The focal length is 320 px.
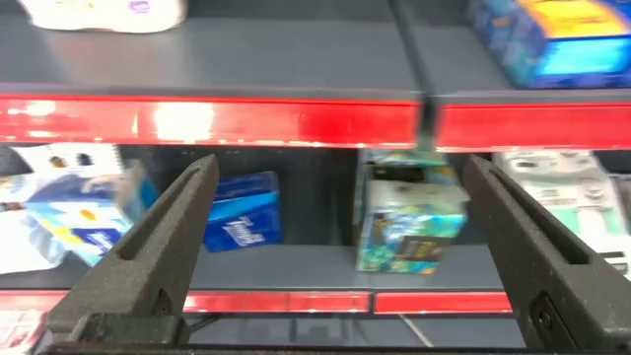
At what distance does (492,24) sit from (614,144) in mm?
153

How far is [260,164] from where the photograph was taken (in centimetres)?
74.4

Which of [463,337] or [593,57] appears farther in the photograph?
[463,337]

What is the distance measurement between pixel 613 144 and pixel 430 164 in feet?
0.80

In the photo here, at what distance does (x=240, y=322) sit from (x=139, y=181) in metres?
0.58

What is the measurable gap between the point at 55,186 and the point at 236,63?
0.39 meters

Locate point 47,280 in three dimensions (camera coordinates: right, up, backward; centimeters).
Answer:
(-50.0, -19.2, -60.5)

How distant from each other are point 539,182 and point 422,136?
18.21 inches

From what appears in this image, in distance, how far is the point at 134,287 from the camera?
7.1 cm

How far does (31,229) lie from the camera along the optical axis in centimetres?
56.5

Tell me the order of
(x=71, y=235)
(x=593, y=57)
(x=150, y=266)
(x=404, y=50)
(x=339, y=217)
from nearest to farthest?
1. (x=150, y=266)
2. (x=593, y=57)
3. (x=404, y=50)
4. (x=71, y=235)
5. (x=339, y=217)

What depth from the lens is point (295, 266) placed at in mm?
622

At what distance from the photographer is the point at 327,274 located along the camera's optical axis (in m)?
0.61

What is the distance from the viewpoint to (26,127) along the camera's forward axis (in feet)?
0.91

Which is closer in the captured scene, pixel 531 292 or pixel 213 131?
pixel 531 292

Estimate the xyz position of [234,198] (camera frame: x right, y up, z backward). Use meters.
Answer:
(-0.132, -0.035, -0.532)

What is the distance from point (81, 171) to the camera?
49.2 cm

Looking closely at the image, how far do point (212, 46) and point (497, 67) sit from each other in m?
0.27

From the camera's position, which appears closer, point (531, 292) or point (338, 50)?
point (531, 292)

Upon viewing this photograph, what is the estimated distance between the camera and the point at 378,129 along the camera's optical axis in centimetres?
27.8

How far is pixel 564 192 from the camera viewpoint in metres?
0.59

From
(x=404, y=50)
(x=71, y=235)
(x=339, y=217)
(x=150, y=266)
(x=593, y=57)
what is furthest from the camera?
(x=339, y=217)

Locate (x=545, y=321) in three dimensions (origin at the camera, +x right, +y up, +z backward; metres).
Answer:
(0.057, -0.036, -0.080)
